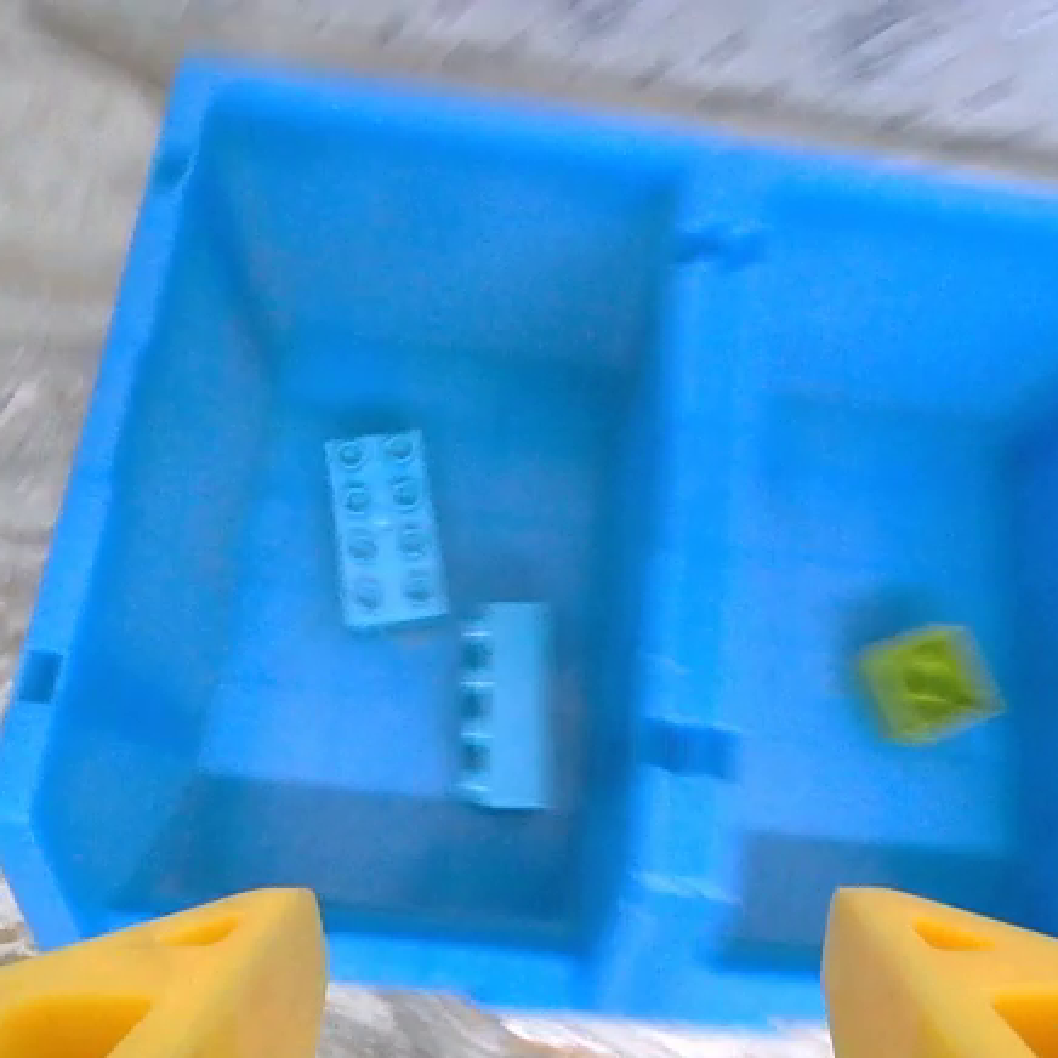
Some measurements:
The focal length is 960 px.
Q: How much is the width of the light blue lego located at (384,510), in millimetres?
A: I'd put it at 34 millimetres.
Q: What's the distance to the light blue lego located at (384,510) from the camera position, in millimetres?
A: 326 millimetres, roughly.
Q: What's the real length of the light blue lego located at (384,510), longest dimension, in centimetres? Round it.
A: 7 centimetres or so.
